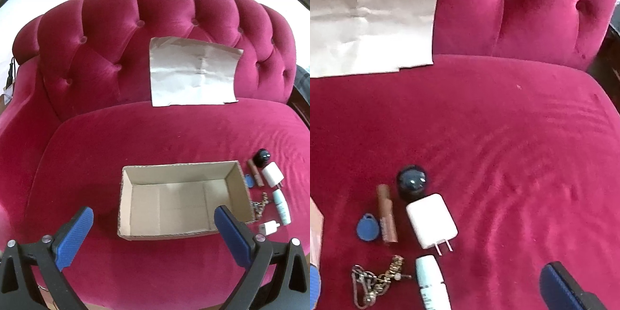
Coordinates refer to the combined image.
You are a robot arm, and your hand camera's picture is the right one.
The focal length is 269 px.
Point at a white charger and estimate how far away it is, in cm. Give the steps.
Pixel: (432, 226)
Edges: (422, 198), (441, 243)
Size in pixels = sqrt((441 - 422)^2 + (243 - 198)^2) = 49 px
Actual size ≈ 5.6 cm
Distance from the camera = focal length * actual size / size in pixels = 269 * 5.6 / 49 = 30.7 cm
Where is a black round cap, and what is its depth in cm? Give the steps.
Pixel: (411, 180)
Edges: (407, 167), (417, 199)
Size in pixels = sqrt((417 - 407)^2 + (199 - 167)^2) = 34 px
Actual size ≈ 3.9 cm
Distance from the camera = focal length * actual size / size in pixels = 269 * 3.9 / 34 = 30.9 cm
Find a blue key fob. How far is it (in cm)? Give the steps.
Pixel: (366, 229)
Edges: (359, 239), (377, 219)
Size in pixels = sqrt((377 - 359)^2 + (239 - 219)^2) = 27 px
Actual size ≈ 3.2 cm
Distance from the camera = focal length * actual size / size in pixels = 269 * 3.2 / 27 = 31.9 cm
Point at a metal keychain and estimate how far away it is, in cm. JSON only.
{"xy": [375, 281], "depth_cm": 28.5}
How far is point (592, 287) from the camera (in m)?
0.298
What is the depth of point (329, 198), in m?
0.328
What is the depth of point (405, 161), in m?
0.361
